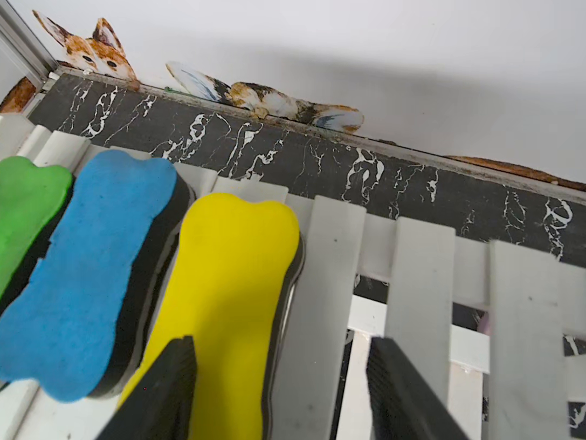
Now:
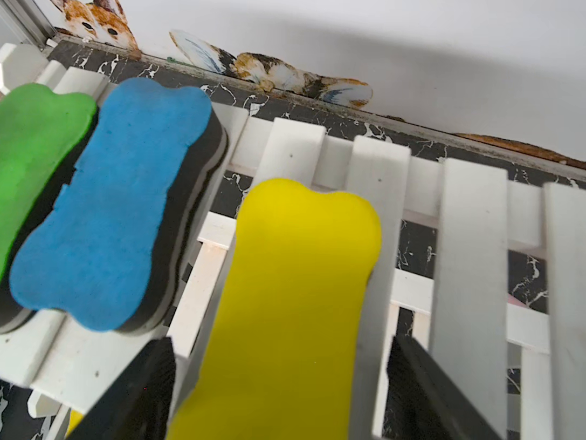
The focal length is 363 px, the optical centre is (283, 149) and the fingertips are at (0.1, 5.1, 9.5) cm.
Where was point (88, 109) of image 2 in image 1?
[64, 182]
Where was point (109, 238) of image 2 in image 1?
[78, 311]
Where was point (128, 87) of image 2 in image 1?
[103, 158]
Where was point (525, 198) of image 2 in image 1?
[472, 255]
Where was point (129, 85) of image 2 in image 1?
[104, 155]
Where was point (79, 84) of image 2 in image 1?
[60, 150]
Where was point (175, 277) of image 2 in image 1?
[142, 340]
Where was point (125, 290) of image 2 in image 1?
[90, 362]
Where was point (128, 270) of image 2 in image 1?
[93, 342]
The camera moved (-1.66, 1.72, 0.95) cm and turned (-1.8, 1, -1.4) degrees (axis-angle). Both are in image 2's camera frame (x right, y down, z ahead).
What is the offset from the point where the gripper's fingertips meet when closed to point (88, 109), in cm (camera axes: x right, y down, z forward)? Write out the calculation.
Same point in image 1: (64, 182)
Lens distortion: small, but non-square pixels can throw off triangulation
Depth by eye ≈ 12.0 cm
Right of the camera = (x - centre x) * depth / focal length = (88 - 283) * 12.0 / 363 = -6.4 cm
Down from the camera = (y - centre y) * depth / focal length = (109 - 149) * 12.0 / 363 = -1.3 cm
From the fingertips = (right, down, depth) - fingertips = (-6.4, -1.3, 12.0) - (0.1, 5.1, 9.5) = (-6.5, -6.4, 2.5) cm
Between the fingers? no
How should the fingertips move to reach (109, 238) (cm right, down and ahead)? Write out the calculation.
Same point in image 1: (78, 311)
Lens distortion: small, but non-square pixels can throw off triangulation
Depth by eye ≈ 9.8 cm
Right of the camera ≈ -4.7 cm
Down from the camera ≈ 2.2 cm
From the fingertips = (right, down, depth) - fingertips = (-4.7, 2.2, 9.8) - (0.1, 5.1, 9.5) = (-4.8, -2.9, 0.3) cm
Between the fingers? no
